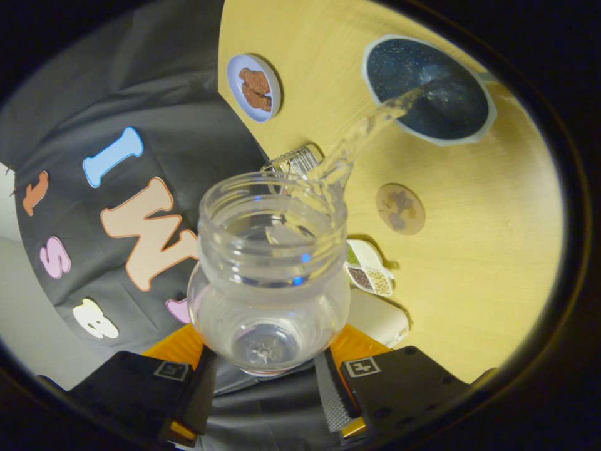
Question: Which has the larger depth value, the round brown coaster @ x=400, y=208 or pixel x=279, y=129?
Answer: Pixel x=279, y=129.

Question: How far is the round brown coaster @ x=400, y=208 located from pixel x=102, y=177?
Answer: 918 mm.

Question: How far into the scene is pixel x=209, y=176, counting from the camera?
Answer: 602 mm.

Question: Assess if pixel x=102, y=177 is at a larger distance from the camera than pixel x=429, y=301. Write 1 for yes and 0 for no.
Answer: 1

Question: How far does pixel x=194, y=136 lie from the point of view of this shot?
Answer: 581 mm.

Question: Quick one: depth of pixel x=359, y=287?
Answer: 489 mm.

